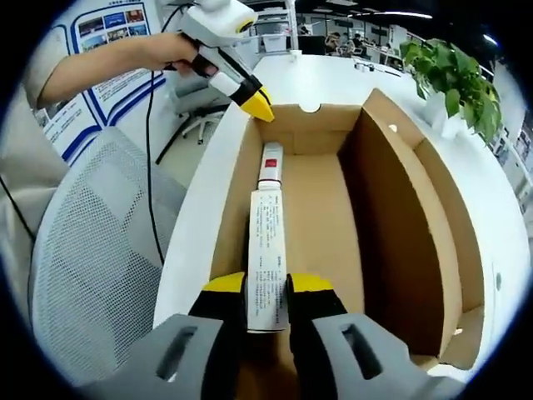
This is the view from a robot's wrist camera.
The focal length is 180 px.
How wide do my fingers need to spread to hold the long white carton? 2.6 cm.
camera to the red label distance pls 23.1 cm.
